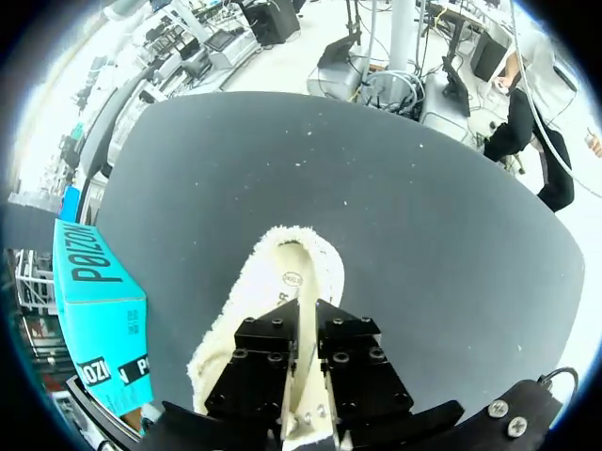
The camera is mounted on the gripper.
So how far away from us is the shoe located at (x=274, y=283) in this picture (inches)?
5.9 in
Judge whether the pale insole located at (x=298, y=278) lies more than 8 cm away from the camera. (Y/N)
Y
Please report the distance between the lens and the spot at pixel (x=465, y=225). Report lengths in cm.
15.5 cm
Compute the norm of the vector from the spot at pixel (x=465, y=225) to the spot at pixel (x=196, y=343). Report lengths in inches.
13.5 in
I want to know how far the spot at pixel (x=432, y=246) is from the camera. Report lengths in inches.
6.3 in
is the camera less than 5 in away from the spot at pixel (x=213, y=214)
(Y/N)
N
